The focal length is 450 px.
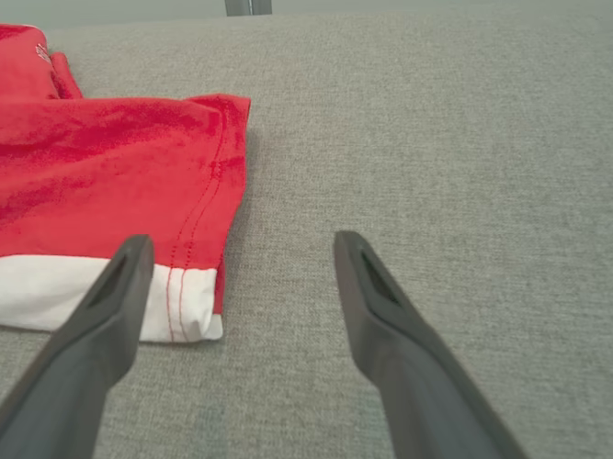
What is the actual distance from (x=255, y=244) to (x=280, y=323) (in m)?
0.037

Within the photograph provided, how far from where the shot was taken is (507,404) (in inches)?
5.85

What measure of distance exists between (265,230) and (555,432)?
0.115 meters

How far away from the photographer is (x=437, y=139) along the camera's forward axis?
23.0 centimetres

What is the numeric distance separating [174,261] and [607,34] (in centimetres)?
31.6

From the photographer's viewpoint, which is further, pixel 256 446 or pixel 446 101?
pixel 446 101

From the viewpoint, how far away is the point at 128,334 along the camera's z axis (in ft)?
0.270

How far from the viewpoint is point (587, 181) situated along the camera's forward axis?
0.212 meters

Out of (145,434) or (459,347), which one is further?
(459,347)

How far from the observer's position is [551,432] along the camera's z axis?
144mm

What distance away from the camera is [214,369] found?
152 mm

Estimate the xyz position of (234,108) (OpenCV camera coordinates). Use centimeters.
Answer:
(-3.4, -5.8, 21.2)

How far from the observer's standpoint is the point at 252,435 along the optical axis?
0.140 m

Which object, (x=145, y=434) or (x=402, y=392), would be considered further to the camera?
(x=145, y=434)

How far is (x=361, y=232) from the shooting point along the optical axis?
19.0cm

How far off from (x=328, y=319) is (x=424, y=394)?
0.300 feet

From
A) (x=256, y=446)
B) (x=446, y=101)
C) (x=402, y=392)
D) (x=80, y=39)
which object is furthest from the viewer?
(x=80, y=39)

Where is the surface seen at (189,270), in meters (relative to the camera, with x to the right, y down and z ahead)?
(-0.040, 0.014, 0.153)

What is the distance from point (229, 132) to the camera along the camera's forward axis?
0.209 metres

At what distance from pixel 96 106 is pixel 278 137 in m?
0.091

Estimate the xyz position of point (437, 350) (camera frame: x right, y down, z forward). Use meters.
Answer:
(0.021, 0.020, 0.080)

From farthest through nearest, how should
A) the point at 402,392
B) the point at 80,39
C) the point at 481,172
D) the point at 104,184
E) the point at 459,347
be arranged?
the point at 80,39 → the point at 481,172 → the point at 104,184 → the point at 459,347 → the point at 402,392

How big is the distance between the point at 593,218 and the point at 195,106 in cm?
17.4
